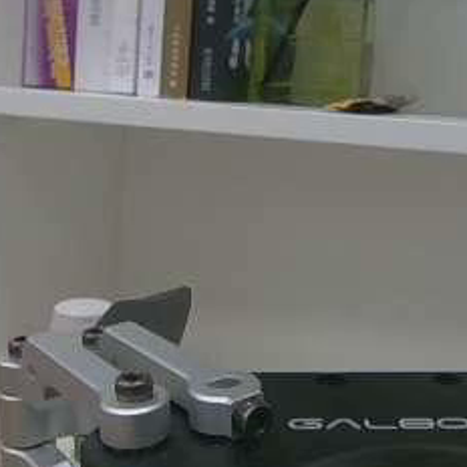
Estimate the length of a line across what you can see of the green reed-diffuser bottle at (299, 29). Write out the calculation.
Real span ~ 8.9 cm
Edges: (256, 28), (371, 32)
Apparent span = sqrt((371 - 256)**2 + (32 - 28)**2) = 115 px
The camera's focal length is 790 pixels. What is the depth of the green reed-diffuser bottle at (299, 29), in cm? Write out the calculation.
Distance = focal length * real span / apparent span = 790 * 8.9 / 115 = 61.1 cm
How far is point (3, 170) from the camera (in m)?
0.58
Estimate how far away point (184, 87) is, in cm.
56.2
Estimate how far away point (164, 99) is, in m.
0.53
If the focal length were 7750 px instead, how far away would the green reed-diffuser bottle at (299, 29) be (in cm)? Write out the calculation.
Distance = focal length * real span / apparent span = 7750 * 8.9 / 115 = 599.8 cm
